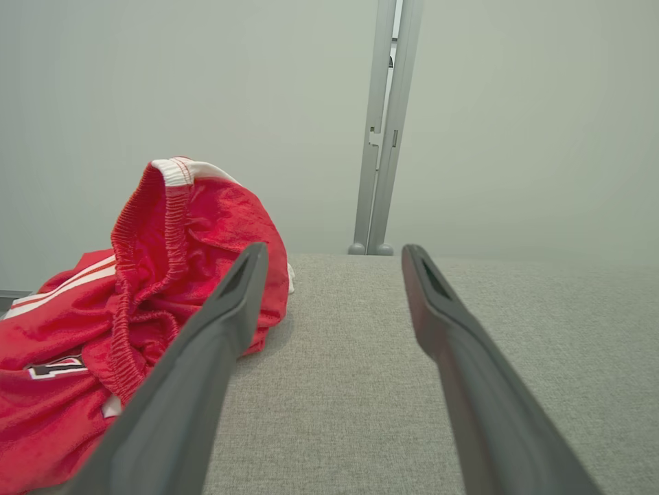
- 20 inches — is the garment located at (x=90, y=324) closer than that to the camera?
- Yep.
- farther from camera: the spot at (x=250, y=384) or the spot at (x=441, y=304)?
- The spot at (x=250, y=384).
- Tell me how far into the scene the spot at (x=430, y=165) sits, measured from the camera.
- 28.3 inches.
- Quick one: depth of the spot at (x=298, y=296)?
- 14.4 inches.
